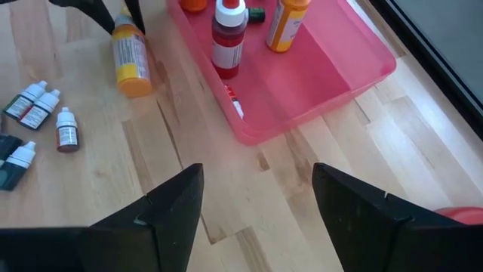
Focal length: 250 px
### In the photo, does the red tray located at (290, 85) appear to the left of the hand? Format: JSON
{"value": false}

### Is the separation between the yellow bottle located at (290, 10) and the tool tip below 10 centimetres? Format: JSON
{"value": false}

### How far must the end effector move forward until its tips are level with the red tray located at (290, 85)? I need it in cm. Roughly is fine. Format: JSON
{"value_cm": 22}

